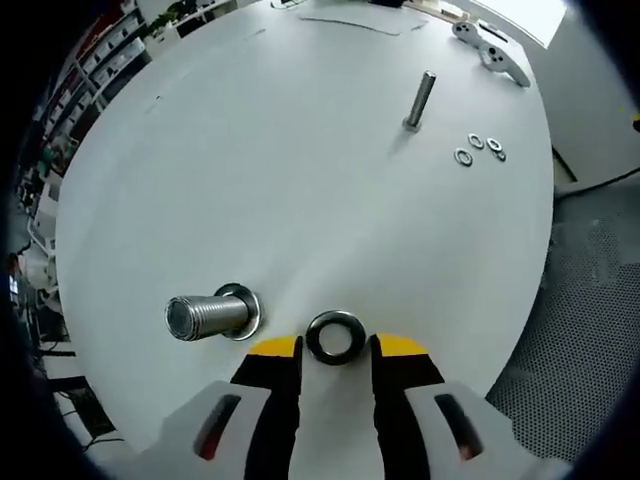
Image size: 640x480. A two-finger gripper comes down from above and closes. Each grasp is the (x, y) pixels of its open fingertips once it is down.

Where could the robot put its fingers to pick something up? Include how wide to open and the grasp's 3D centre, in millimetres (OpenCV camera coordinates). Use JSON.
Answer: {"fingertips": [[214, 275], [228, 352]], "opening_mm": 41, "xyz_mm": [-58, 36, 93]}

